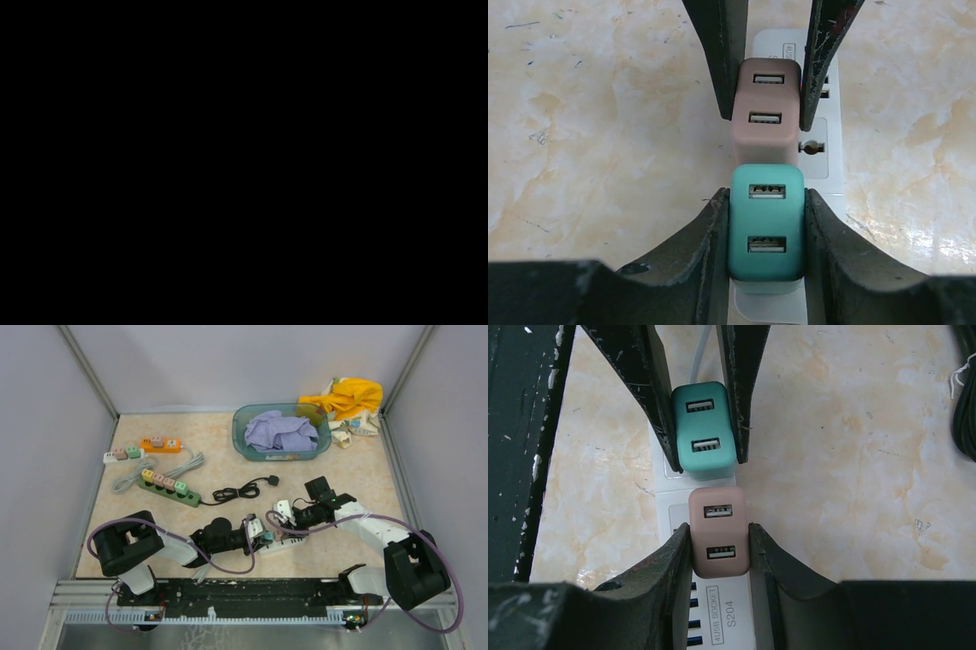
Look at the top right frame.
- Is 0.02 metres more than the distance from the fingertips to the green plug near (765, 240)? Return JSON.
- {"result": false}
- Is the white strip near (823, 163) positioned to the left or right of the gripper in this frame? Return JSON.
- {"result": "right"}
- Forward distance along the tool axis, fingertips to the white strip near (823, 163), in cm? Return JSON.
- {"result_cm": 4.3}
